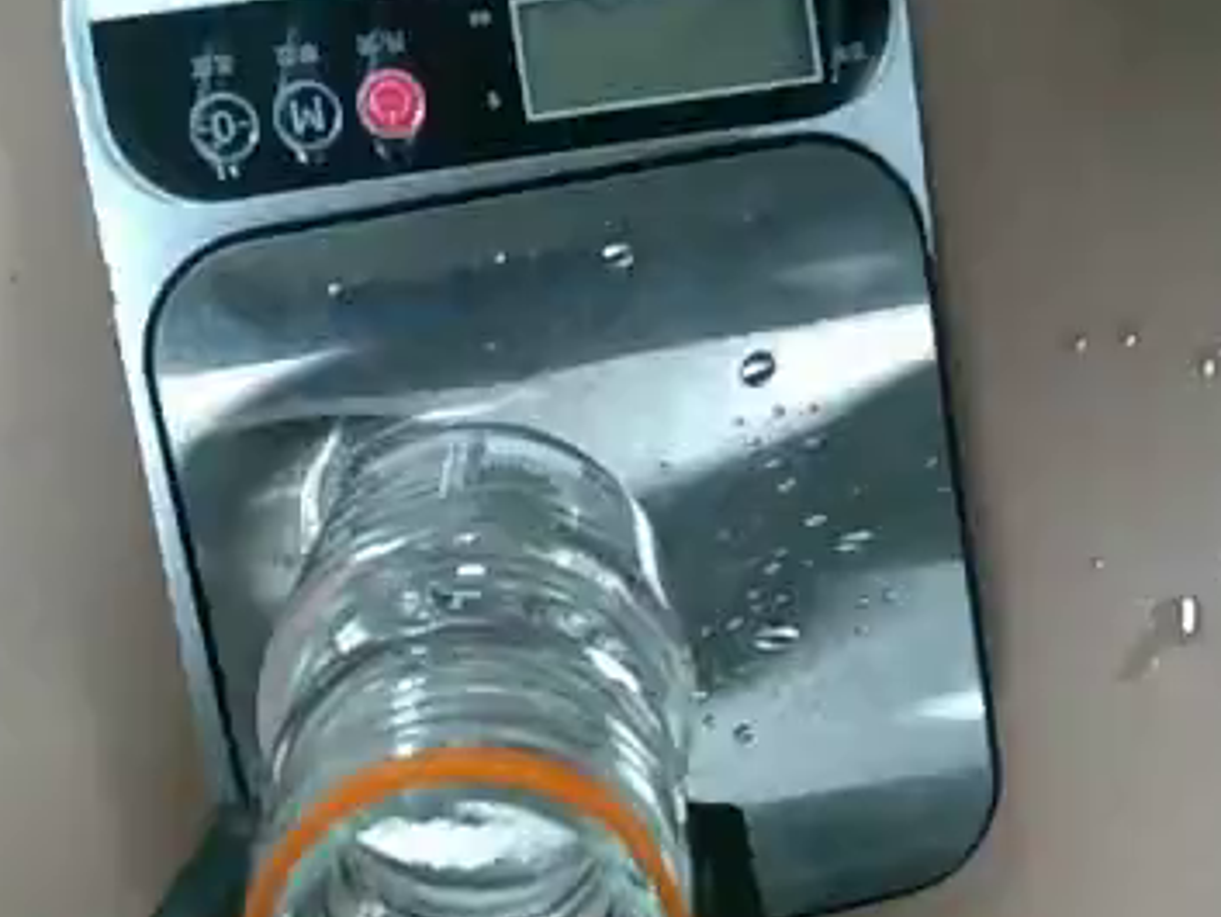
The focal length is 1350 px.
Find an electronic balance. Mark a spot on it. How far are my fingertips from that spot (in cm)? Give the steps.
Where the fingertips would meet: at (485, 870), depth ≈ 15.6 cm
Electronic balance: at (537, 140), depth ≈ 23.0 cm
Forward = object depth - fingertip depth = 23.0 - 15.6 = 7.4 cm
Right of the fingertips ≈ 0.5 cm
Down from the fingertips ≈ -10.1 cm
Total distance = √(forward² + right² + down²) = √(7.4² + 0.5² + (-10.1)²) = 12.5 cm
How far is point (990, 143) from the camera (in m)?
0.26
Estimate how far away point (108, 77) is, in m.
0.22
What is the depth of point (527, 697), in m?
0.13
